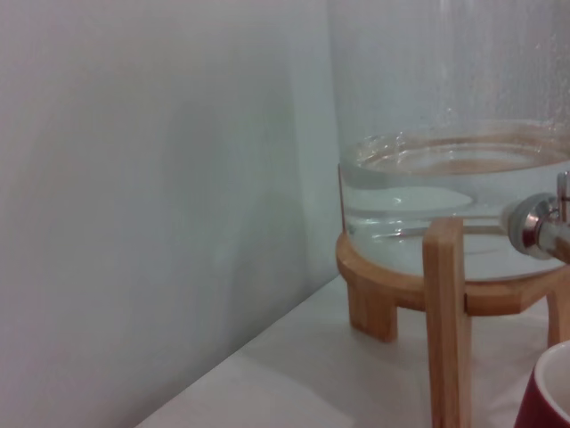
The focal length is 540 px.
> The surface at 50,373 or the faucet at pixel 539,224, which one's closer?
The faucet at pixel 539,224
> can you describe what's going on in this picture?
a clear glass drink dispenser with some liquid in it sits on a wooden stand, on a white surface near a pale wall. it has a metal tap on its side, and part of a red cup with a white inside shows in the bottom right corner.
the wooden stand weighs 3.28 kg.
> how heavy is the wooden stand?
the wooden stand weighs 3.28 kg.
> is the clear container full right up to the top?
no, it only has some clear liquid in the bottom part.
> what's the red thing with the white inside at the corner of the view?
a cup
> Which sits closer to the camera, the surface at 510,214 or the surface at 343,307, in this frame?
The surface at 510,214
